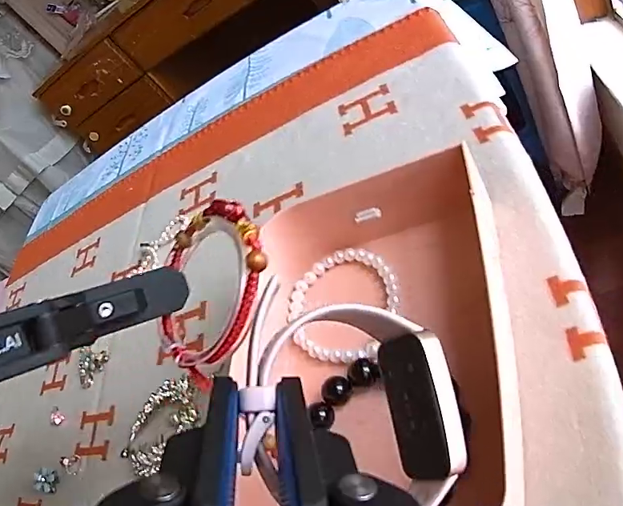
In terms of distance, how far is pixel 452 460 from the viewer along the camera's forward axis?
115 millimetres

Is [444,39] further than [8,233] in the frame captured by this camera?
No

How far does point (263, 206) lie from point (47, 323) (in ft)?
0.875

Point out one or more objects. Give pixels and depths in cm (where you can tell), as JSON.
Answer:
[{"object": "smartwatch", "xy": [421, 404], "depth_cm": 12.8}, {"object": "white pearl bracelet", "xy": [343, 258]}, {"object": "tray", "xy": [444, 224], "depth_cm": 26.1}, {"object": "dark bead bracelet", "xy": [340, 393]}]

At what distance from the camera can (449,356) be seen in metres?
0.220

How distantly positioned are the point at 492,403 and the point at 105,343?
324 mm

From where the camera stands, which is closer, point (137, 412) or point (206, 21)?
point (137, 412)

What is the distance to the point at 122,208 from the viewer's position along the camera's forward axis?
1.721 feet

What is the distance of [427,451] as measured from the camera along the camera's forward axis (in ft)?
0.406

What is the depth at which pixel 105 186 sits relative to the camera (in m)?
0.605

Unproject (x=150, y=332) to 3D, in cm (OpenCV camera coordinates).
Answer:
(-12.5, 6.2, 36.3)

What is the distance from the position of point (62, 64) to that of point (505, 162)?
132.0 cm

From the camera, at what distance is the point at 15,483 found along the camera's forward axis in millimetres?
349

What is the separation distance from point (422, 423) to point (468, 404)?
3.32 inches

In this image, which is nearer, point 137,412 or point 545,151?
point 137,412

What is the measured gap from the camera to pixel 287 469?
0.287 feet

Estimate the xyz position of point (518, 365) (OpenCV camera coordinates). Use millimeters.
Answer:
(94, 49, 203)

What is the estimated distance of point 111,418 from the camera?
1.081ft
